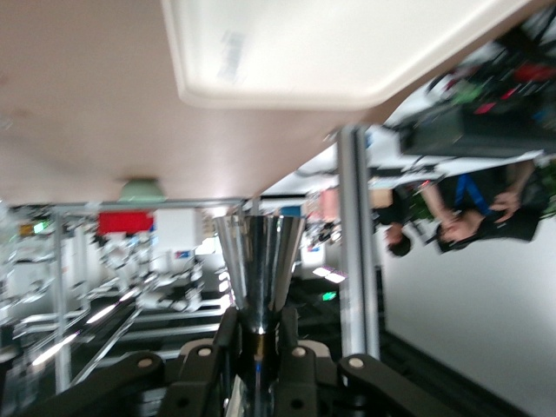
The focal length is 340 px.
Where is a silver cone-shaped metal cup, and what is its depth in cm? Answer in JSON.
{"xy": [259, 243], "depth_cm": 13.3}
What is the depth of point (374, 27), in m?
0.25
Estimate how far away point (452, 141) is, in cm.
44.7
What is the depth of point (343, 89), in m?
0.36
